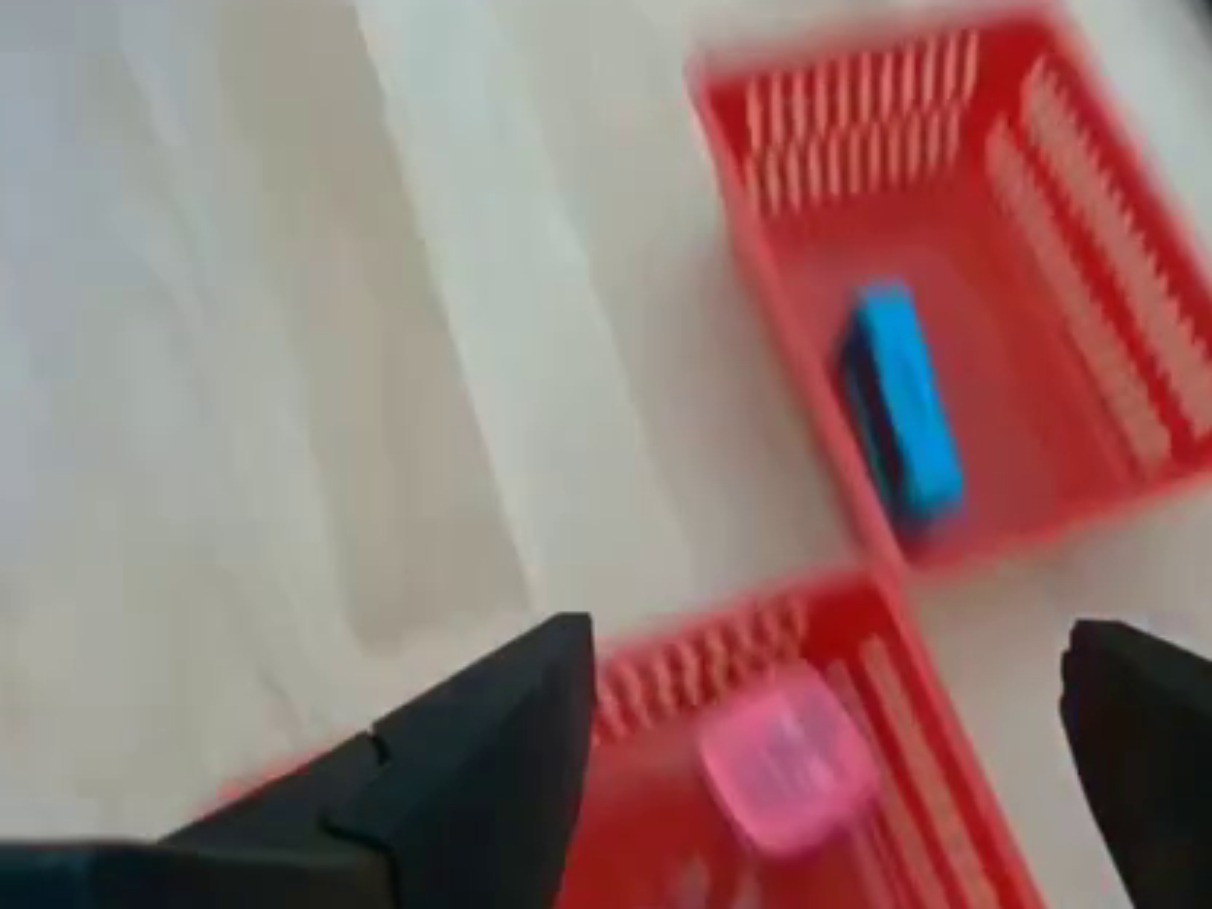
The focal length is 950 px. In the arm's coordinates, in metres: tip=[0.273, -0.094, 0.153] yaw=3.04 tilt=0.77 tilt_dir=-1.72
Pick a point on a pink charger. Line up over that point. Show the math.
Pink charger: at (791, 764)
Where the gripper would land: (759, 764)
Error right in the picture ≈ 0.007 m
Error up in the picture ≈ 0.001 m
Picture right, in the arm's axes = (cos(yaw), sin(yaw)) = (cos(3.04), sin(3.04)) = (-0.995, 0.101)
Picture up, in the arm's axes = (-sin(yaw), cos(yaw)) = (-0.101, -0.995)
Move = error right × picture right + error up × picture up = 0.007 × (-0.995, 0.101) + 0.001 × (-0.101, -0.995) = (-0.007, 0.000) m
New position = tip + move = (0.273, -0.094) + (-0.007, 0.000) = (0.266, -0.094) m
Length of the move = √((-0.007)² + 0.000²) = 0.007 m
Lined up before moving (within 0.02 m)? 0.007 < 0.02, so yes
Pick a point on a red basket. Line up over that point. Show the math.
Red basket: at (925, 158)
Where the gripper would land: (759, 764)
Error right in the picture ≈ 0.057 m
Error up in the picture ≈ 0.191 m
Picture right, in the arm's axes = (cos(yaw), sin(yaw)) = (cos(3.04), sin(3.04)) = (-0.995, 0.101)
Picture up, in the arm's axes = (-sin(yaw), cos(yaw)) = (-0.101, -0.995)
Move = error right × picture right + error up × picture up = 0.057 × (-0.995, 0.101) + 0.191 × (-0.101, -0.995) = (-0.076, -0.184) m
New position = tip + move = (0.273, -0.094) + (-0.076, -0.184) = (0.197, -0.278) m
Length of the move = √((-0.076)² + (-0.184)²) = 0.199 m
Lined up before moving (within 0.02 m)? 0.199 ≥ 0.02, so no
